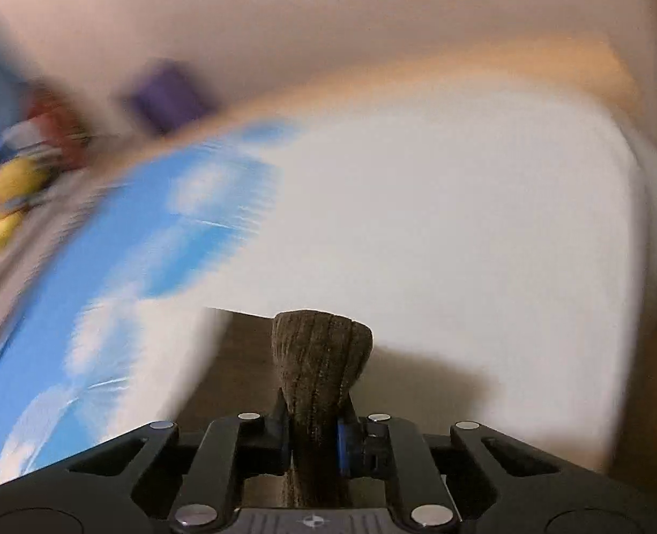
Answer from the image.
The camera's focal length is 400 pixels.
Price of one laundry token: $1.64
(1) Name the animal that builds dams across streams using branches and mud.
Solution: The beaver
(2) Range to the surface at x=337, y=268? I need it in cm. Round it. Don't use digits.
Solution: thirty-seven centimetres
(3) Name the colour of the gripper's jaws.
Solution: Black
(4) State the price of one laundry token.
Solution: $1.64
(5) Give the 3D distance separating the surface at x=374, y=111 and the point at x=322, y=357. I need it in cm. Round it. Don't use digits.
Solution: fifty-one centimetres
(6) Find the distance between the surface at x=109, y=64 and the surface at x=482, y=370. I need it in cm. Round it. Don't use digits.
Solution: one hundred fifty-four centimetres
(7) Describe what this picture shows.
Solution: A black gripper holds a bunched piece of ribbed brown fabric above a white surface with a blue and white patterned area, with blurry colourful items in the background.
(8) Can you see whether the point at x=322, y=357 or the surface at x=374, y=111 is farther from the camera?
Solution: the surface at x=374, y=111
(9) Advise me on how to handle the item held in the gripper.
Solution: Keep a firm but gentle grip on the bunched fabric so it neither slips nor tears.
